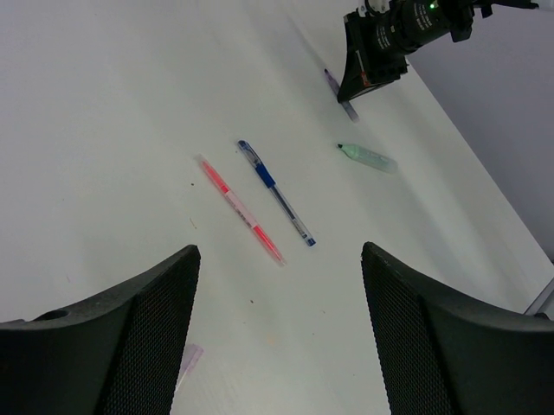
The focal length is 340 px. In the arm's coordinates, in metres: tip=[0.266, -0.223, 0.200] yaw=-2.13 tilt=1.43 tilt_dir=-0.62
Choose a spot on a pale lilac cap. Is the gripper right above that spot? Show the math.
Pale lilac cap: at (189, 359)
Where the gripper would land: (188, 331)
Gap right in the picture ~ 0.003 m
Gap up in the picture ~ -0.023 m
Picture right, in the arm's axes = (cos(yaw), sin(yaw)) = (cos(-2.13), sin(-2.13)) = (-0.531, -0.848)
Picture up, in the arm's axes = (-sin(yaw), cos(yaw)) = (0.848, -0.531)
Move = gap right * picture right + gap up * picture up = 0.003 * (-0.531, -0.848) + (-0.023) * (0.848, -0.531) = (-0.021, 0.010) m
New position = tip + move = (0.266, -0.223) + (-0.021, 0.010) = (0.245, -0.213) m
Length of the move = sqrt((-0.021)**2 + 0.010**2) = 0.023 m
Lined up (within 0.02 m)? 0.023 >= 0.02, so no
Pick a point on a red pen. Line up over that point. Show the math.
Red pen: at (240, 208)
Where the gripper would land: (188, 331)
Gap right in the picture ~ 0.035 m
Gap up in the picture ~ 0.129 m
Picture right, in the arm's axes = (cos(yaw), sin(yaw)) = (cos(-2.13), sin(-2.13)) = (-0.531, -0.848)
Picture up, in the arm's axes = (-sin(yaw), cos(yaw)) = (0.848, -0.531)
Move = gap right * picture right + gap up * picture up = 0.035 * (-0.531, -0.848) + 0.129 * (0.848, -0.531) = (0.091, -0.098) m
New position = tip + move = (0.266, -0.223) + (0.091, -0.098) = (0.357, -0.321) m
Length of the move = sqrt(0.091**2 + (-0.098)**2) = 0.134 m
Already lined up (within 0.02 m)? 0.134 >= 0.02, so no
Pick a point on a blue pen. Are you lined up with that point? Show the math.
Blue pen: at (277, 192)
Where the gripper would land: (188, 331)
Gap right in the picture ~ 0.080 m
Gap up in the picture ~ 0.163 m
Picture right, in the arm's axes = (cos(yaw), sin(yaw)) = (cos(-2.13), sin(-2.13)) = (-0.531, -0.848)
Picture up, in the arm's axes = (-sin(yaw), cos(yaw)) = (0.848, -0.531)
Move = gap right * picture right + gap up * picture up = 0.080 * (-0.531, -0.848) + 0.163 * (0.848, -0.531) = (0.096, -0.154) m
New position = tip + move = (0.266, -0.223) + (0.096, -0.154) = (0.362, -0.377) m
Length of the move = sqrt(0.096**2 + (-0.154)**2) = 0.181 m
Lined up (within 0.02 m)? 0.181 >= 0.02, so no
